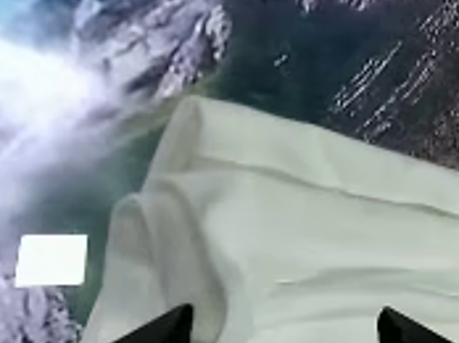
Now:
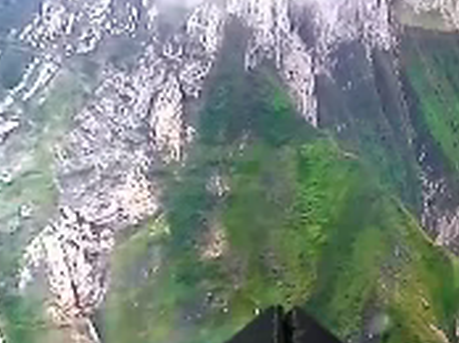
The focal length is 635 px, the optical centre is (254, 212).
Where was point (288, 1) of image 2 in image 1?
out of view
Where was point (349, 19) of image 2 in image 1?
out of view
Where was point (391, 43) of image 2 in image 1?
out of view
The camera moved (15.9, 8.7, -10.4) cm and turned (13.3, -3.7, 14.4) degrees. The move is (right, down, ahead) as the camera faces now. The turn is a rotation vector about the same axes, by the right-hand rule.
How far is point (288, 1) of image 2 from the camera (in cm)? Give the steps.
Same point in image 1: out of view, so can't triangulate
Estimated depth ≈ 46.1 cm
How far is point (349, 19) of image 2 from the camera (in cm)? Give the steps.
Same point in image 1: out of view, so can't triangulate
Estimated depth ≈ 49.8 cm
